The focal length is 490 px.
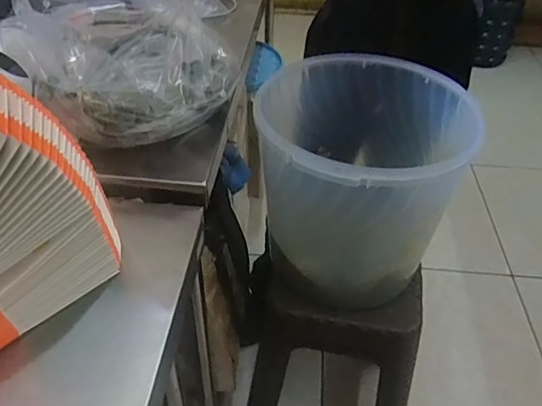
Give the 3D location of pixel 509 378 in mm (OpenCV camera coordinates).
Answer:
(629, 464, 1298)

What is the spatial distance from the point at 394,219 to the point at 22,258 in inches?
20.50

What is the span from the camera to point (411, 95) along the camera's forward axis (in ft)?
2.87

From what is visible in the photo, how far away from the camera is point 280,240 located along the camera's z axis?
84.1cm

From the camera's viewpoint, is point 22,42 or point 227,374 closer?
point 22,42

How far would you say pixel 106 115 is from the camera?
1.953 ft

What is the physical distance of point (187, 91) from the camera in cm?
61.9

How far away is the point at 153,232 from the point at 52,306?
0.18 m

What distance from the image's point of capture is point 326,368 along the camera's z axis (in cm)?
127.7

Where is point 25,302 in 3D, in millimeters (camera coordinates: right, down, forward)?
(-221, 89, 443)

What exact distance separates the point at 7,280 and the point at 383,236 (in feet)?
1.78

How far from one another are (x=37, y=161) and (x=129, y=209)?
246 millimetres

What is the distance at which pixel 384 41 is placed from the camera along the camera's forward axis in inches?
34.62

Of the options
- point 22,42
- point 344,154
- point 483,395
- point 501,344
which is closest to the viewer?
point 22,42

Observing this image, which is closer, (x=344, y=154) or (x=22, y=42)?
(x=22, y=42)

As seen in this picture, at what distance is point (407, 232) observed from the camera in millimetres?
765

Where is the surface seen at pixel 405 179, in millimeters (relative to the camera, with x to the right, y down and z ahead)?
(169, -30, 619)

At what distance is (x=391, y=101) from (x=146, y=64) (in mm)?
459

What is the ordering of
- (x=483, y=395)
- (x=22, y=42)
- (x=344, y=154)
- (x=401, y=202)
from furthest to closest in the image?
(x=483, y=395), (x=344, y=154), (x=401, y=202), (x=22, y=42)

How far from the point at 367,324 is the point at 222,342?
29.8 cm

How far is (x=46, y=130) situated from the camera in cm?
39.2

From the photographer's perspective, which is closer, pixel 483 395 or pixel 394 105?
pixel 394 105

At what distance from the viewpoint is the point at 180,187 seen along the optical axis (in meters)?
0.60
